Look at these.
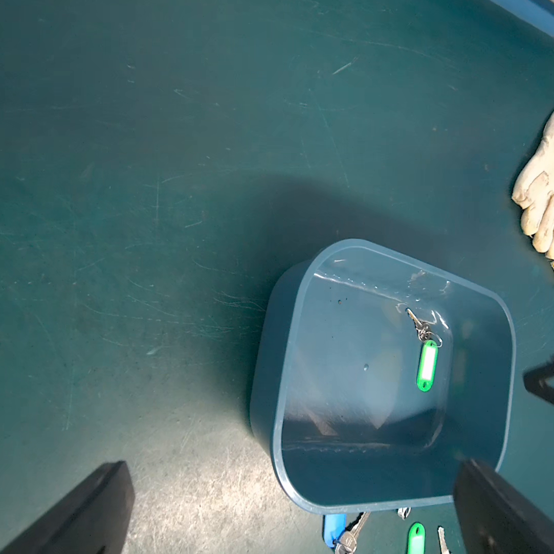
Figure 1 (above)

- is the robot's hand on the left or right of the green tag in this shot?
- left
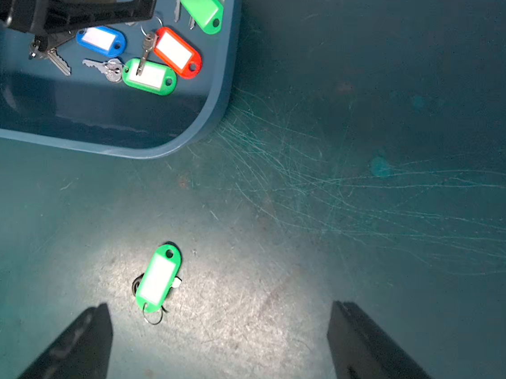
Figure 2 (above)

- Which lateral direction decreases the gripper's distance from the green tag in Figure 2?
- left
